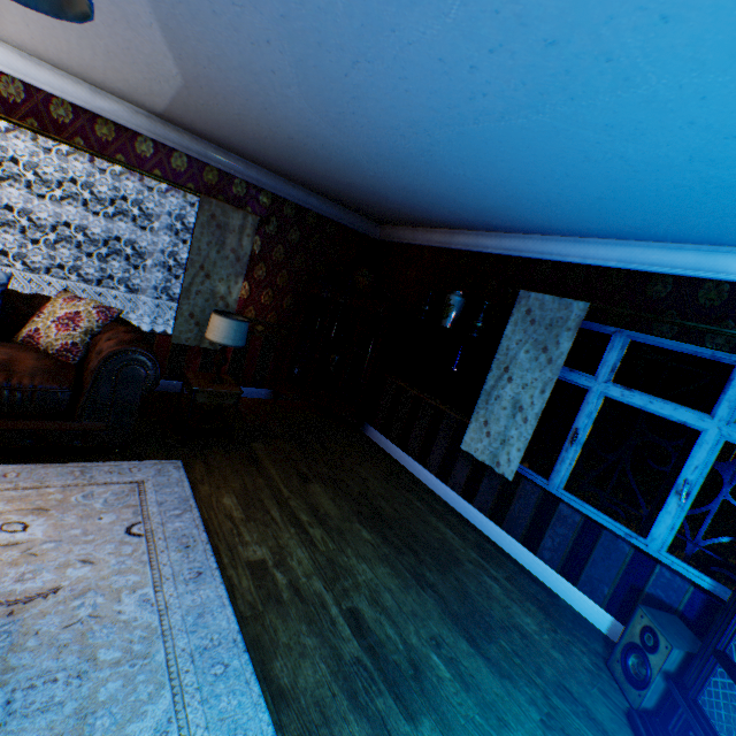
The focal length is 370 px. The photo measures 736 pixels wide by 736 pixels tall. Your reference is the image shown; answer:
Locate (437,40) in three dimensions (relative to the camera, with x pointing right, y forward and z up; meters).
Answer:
(0.30, 1.60, 1.42)

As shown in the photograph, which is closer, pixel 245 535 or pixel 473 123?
pixel 473 123

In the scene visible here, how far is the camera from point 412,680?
220 cm

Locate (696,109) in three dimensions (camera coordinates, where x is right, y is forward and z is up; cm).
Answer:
(136, 153, 107)

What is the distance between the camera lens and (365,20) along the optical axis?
1.61 m

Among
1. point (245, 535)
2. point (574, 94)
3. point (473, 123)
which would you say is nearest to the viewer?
point (574, 94)

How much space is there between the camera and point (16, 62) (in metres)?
3.35

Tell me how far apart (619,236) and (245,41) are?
3.16 metres

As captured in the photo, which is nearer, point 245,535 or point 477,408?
point 245,535

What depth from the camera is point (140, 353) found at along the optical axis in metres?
3.19

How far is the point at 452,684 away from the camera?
225cm

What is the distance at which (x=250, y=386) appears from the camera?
577 cm

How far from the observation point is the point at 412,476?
16.0 ft

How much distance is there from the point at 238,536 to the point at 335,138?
3302 mm

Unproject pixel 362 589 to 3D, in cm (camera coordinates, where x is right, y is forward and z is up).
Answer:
(-4, 276, -166)

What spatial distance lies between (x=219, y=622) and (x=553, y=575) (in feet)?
9.74

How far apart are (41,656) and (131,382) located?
2012 millimetres

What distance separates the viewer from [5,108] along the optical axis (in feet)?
11.3

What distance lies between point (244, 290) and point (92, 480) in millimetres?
3069

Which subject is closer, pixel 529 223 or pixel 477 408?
pixel 529 223

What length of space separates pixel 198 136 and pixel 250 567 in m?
4.53

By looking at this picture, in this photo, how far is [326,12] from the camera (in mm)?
1640

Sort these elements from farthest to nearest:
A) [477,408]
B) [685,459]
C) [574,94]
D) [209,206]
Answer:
[209,206]
[477,408]
[685,459]
[574,94]
